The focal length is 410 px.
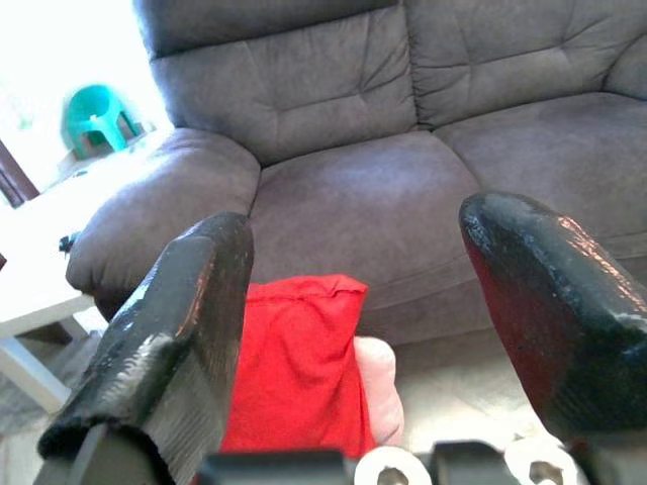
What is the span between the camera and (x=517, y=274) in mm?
74

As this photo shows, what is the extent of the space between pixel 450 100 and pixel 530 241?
1104 mm

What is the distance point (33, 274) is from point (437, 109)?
3.790 ft

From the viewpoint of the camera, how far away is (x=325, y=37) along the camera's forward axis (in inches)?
40.68

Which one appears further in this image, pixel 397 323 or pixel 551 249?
pixel 397 323

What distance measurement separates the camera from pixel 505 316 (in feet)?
0.267

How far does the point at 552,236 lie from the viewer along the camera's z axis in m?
0.068

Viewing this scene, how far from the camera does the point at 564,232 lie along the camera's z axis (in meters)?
0.068

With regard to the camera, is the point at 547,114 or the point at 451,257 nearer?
the point at 451,257

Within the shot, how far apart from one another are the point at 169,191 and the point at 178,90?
422 mm

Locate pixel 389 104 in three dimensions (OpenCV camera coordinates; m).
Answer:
(0.174, -0.347, 1.073)

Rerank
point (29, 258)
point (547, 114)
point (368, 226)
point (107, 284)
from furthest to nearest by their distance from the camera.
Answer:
point (29, 258) > point (547, 114) > point (368, 226) > point (107, 284)

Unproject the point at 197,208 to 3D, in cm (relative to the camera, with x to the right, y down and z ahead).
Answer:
(-22.8, -5.0, 74.1)

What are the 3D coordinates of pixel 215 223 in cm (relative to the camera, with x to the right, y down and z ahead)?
(-2.2, -0.3, 8.3)

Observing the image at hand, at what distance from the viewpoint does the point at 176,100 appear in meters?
1.065

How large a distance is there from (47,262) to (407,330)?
38.92 inches

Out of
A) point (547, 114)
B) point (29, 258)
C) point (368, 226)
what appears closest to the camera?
point (368, 226)

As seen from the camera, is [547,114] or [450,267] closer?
[450,267]

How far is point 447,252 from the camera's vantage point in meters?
0.711

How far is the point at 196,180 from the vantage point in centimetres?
82.2

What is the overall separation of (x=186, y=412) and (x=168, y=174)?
2.716ft

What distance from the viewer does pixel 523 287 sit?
7.2 centimetres

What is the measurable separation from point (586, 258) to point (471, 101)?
3.662ft
